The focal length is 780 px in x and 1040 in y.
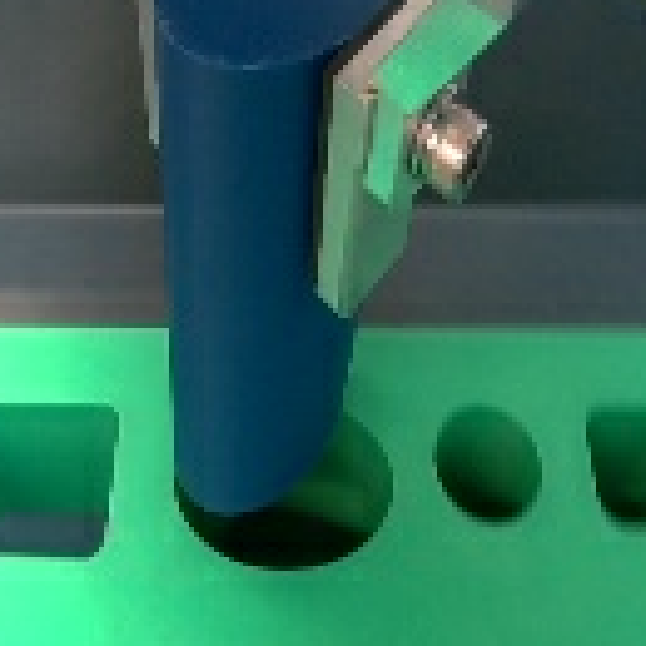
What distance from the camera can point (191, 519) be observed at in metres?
0.231

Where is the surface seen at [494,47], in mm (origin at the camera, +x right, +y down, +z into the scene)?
(59, -73, 282)

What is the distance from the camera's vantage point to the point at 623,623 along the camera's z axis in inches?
7.36

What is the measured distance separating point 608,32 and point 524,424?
0.125 metres

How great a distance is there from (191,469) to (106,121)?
0.506 feet

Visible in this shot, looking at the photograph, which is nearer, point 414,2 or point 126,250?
point 414,2

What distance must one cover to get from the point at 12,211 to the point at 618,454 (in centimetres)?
23.5

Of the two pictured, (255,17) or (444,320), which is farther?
(444,320)

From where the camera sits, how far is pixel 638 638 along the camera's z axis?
0.609 feet

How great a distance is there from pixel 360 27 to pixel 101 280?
0.202 meters

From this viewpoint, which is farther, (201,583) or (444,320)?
(444,320)

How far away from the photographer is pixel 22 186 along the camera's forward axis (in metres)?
0.307

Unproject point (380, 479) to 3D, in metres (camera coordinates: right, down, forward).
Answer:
(0.015, 0.032, 0.213)

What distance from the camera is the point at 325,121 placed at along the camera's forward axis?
117mm

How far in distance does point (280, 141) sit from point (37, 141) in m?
0.211

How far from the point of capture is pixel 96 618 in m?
0.182

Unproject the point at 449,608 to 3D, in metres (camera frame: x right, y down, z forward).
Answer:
(0.029, 0.051, 0.187)

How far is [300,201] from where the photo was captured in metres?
0.128

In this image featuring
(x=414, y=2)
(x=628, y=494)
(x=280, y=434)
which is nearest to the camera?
(x=414, y=2)

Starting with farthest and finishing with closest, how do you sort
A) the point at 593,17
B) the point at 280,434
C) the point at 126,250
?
the point at 126,250
the point at 593,17
the point at 280,434

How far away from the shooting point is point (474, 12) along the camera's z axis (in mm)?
107

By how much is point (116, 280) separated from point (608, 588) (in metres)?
0.189

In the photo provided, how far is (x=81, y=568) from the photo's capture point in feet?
0.616
